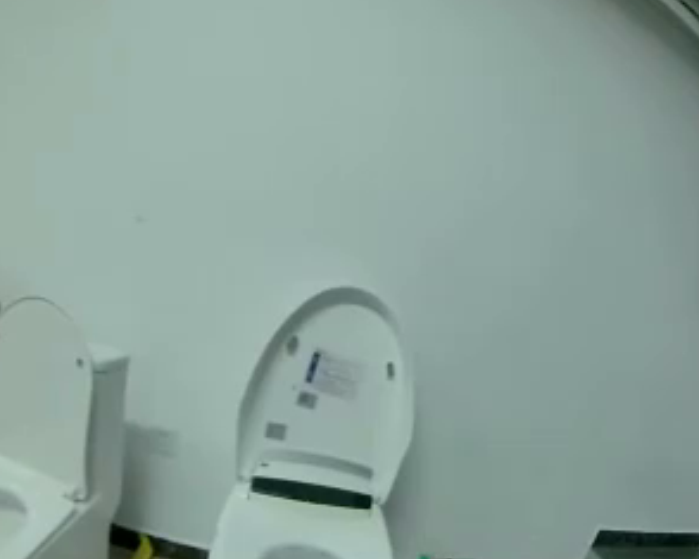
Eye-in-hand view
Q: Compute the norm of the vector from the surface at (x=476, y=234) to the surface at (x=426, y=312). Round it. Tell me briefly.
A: Straight line: 28 cm.
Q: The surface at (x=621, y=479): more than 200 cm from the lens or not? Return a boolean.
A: False
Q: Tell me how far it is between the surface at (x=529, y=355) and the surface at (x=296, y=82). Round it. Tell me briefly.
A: approx 110 cm
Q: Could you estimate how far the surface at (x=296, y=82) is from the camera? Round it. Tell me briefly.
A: Close to 109 cm.
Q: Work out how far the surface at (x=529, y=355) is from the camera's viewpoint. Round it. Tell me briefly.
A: 101 cm.
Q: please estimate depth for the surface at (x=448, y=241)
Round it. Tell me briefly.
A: Approximately 105 cm.
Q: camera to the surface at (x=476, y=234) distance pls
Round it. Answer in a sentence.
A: The surface at (x=476, y=234) sits about 105 cm away.
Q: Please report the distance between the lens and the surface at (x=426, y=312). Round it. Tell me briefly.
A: Somewhere near 103 cm.
